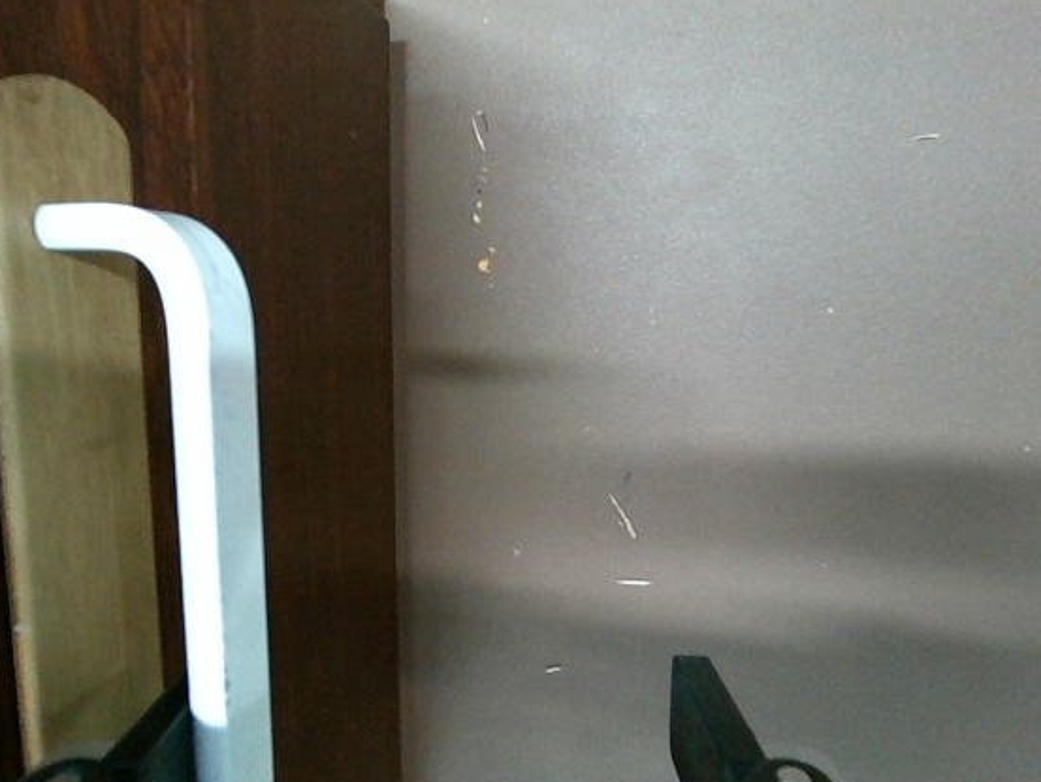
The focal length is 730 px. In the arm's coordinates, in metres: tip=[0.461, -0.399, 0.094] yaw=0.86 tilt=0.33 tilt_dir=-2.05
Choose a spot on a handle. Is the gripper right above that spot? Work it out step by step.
Handle: at (208, 502)
Where the gripper would land: (566, 525)
Gap right in the image ≈ -0.022 m
Gap up in the image ≈ 0.053 m
Image right, in the arm's axes = (cos(yaw), sin(yaw)) = (cos(0.86), sin(0.86)) = (0.652, 0.758)
Image up, in the arm's axes = (-sin(yaw), cos(yaw)) = (-0.758, 0.652)
Move = gap right × image right + gap up × image up = -0.022 × (0.652, 0.758) + 0.053 × (-0.758, 0.652) = (-0.055, 0.018) m
New position = tip + move = (0.461, -0.399) + (-0.055, 0.018) = (0.406, -0.381) m
Distance to move = √((-0.055)² + 0.018²) = 0.058 m
Lined up (within 0.02 m)? 0.058 ≥ 0.02, so no
